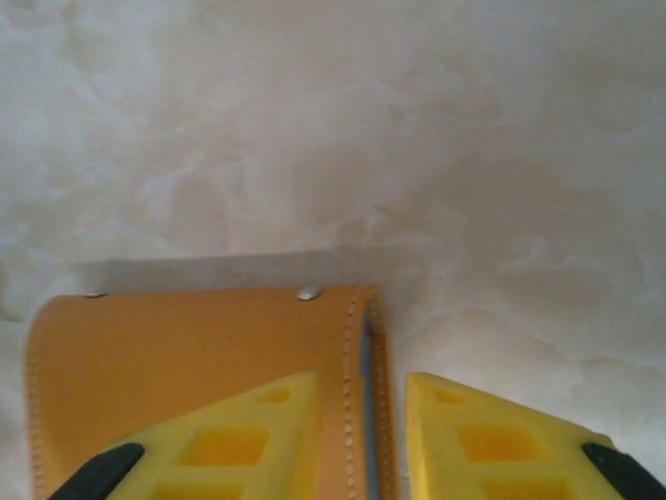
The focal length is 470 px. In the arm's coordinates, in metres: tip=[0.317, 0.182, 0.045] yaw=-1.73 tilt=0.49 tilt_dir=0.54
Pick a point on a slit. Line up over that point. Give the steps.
Slit: at (368, 416)
Going straight down, the gripper lands at: (407, 338)
Offset right in the picture ≈ -0.007 m
Offset up in the picture ≈ -0.016 m
Picture right, in the arm's axes = (cos(yaw), sin(yaw)) = (cos(-1.73), sin(-1.73)) = (-0.159, -0.987)
Picture up, in the arm's axes = (-sin(yaw), cos(yaw)) = (0.987, -0.159)
Move = offset right × picture right + offset up × picture up = -0.007 × (-0.159, -0.987) + (-0.016) × (0.987, -0.159) = (-0.015, 0.009) m
Goal = tip + move = (0.317, 0.182) + (-0.015, 0.009) = (0.302, 0.191) m
Distance to move = √((-0.015)² + 0.009²) = 0.017 m
Already lined up (within 0.02 m)? 0.017 < 0.02, so yes
